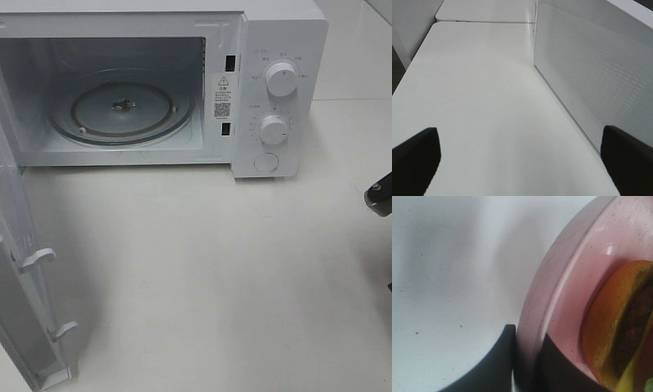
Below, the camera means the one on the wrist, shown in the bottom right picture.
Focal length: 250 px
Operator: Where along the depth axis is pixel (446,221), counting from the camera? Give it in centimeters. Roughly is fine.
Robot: 16
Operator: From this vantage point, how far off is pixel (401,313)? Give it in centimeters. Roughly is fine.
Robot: 15
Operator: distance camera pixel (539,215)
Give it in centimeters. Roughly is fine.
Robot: 21
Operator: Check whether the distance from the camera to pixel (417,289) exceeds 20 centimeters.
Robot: No.
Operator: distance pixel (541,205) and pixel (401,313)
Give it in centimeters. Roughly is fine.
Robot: 13
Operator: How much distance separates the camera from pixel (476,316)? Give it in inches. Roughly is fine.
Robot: 7
